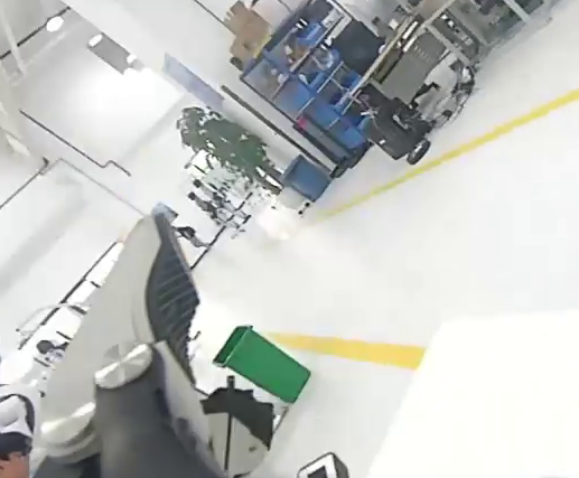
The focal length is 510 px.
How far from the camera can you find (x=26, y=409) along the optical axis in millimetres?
2710

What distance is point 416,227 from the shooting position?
3.014 meters

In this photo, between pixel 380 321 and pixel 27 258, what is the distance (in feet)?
18.200

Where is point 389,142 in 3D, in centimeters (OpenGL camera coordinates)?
(86.4, 82.2, -409.2)

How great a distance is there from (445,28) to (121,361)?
184.20 inches

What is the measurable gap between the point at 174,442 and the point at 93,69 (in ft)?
26.148

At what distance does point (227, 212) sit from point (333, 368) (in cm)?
442.0

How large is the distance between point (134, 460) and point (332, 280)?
3689mm

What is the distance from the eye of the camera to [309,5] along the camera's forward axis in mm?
5141

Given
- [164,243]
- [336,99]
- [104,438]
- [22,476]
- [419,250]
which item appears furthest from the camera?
[336,99]

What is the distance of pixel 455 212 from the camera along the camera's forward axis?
2.660 metres

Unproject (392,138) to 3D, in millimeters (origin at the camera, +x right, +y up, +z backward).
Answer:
(884, 853, -4051)

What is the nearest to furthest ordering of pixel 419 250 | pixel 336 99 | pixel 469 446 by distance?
pixel 469 446 → pixel 419 250 → pixel 336 99

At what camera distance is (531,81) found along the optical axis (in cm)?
281.4

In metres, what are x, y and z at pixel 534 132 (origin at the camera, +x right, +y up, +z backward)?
(1.297, 0.561, -2.381)

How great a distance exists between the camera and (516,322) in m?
0.622

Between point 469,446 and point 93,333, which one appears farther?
point 469,446

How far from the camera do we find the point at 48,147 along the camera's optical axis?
7.301 metres

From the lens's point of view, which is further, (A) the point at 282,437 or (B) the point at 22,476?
(A) the point at 282,437

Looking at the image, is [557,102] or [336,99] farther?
[336,99]

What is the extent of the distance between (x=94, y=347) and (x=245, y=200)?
255.27 inches

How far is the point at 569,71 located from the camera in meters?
2.439

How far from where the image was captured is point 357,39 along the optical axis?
16.046ft
